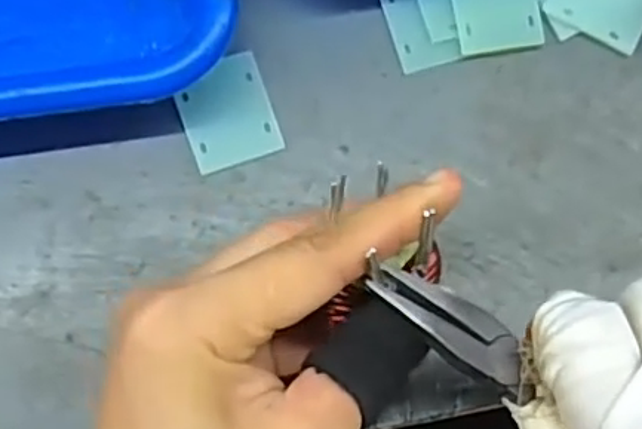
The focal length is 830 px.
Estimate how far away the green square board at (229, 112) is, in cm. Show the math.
Edge pixels: (220, 59), (257, 160)
Physical size ≈ 3.5 cm
Size in the image = sqrt((257 - 220)^2 + (160 - 59)^2) = 108 px
Depth = focal length * physical size / size in the image = 830 * 3.5 / 108 = 26.9 cm
